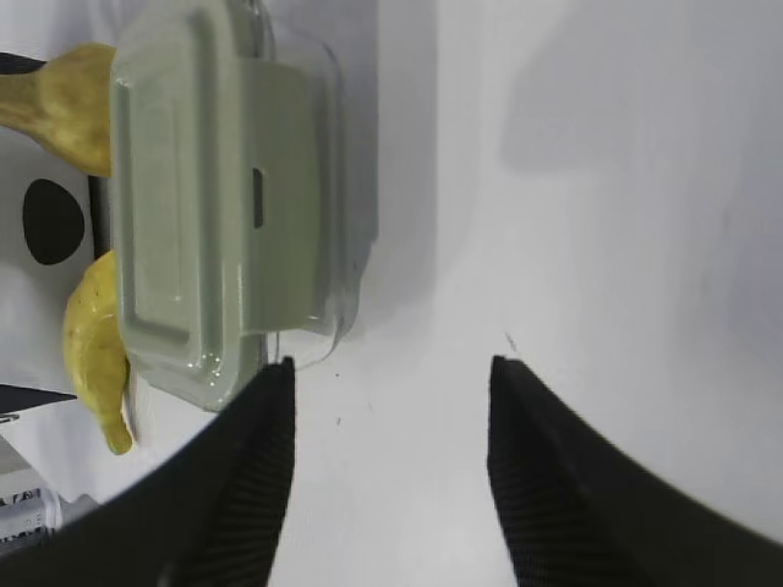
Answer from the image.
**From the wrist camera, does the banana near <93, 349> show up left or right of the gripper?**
left

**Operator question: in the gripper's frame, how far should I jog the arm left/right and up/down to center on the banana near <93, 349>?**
left 0.175 m / down 0.122 m

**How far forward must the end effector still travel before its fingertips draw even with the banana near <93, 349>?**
0.220 m

